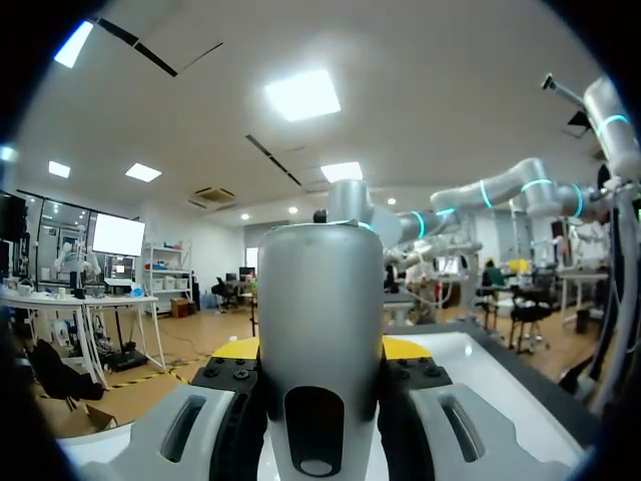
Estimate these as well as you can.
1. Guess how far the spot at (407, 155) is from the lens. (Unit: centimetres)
Around 280.8 centimetres
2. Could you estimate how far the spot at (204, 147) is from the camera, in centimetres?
Around 230.7 centimetres
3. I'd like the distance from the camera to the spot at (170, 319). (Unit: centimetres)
Around 312.7 centimetres
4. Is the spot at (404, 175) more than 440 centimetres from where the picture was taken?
No
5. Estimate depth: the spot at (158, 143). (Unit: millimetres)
Around 1927 millimetres
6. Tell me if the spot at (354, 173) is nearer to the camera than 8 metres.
Yes
